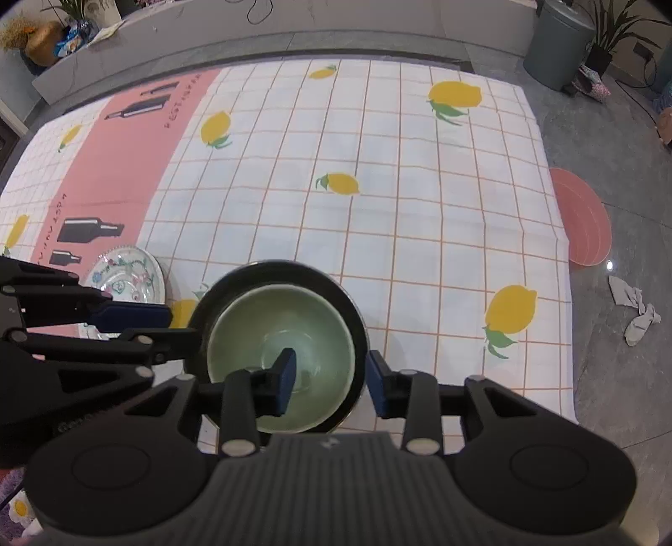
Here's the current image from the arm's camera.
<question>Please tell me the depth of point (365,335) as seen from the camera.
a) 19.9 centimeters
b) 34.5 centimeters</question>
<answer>a</answer>
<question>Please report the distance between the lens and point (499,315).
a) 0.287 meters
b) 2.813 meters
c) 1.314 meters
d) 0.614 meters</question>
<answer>a</answer>
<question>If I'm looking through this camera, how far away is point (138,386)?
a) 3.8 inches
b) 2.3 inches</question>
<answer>a</answer>
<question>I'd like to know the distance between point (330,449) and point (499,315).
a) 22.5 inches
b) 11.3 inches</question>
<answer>b</answer>
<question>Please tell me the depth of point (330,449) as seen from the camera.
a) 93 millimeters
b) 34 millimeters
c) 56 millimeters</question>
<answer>c</answer>
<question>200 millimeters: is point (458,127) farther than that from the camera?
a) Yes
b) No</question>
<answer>a</answer>
